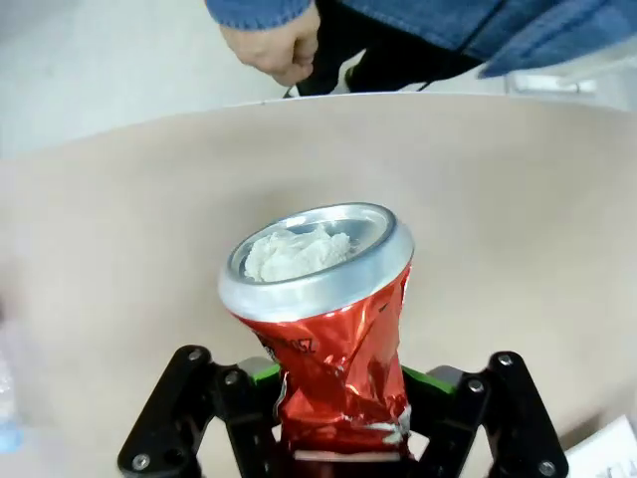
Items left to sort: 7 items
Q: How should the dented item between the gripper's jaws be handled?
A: Grip it gently but firmly, since its thin walls crumple easily.
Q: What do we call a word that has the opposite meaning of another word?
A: A word with the opposite meaning is called an antonym.
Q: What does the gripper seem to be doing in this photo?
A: Holding a crushed drink can
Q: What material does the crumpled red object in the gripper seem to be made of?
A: Thin metal, likely aluminum
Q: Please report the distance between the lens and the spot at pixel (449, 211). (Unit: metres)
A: 0.212 m from the camera.
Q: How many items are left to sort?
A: There are 7 items left to sort.
